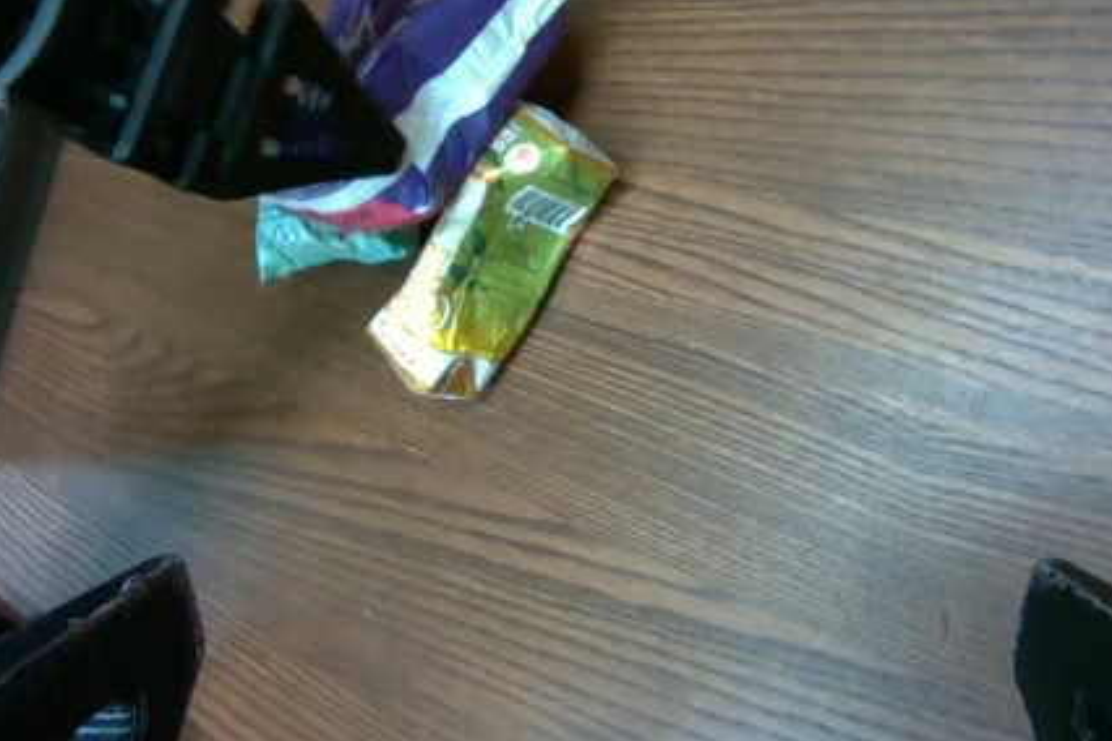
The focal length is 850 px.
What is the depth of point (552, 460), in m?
0.39
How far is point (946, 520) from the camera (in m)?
0.32
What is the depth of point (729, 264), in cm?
37.0
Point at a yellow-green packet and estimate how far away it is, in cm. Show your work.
Position in the image: (445, 332)
Edge pixels: (409, 384), (576, 131)
Size in the image = √((576 − 409)² + (384 − 131)²) = 303 px
True size ≈ 13.3 cm
Depth = focal length × true size ÷ size in the image = 850 × 13.3 ÷ 303 = 37.3 cm
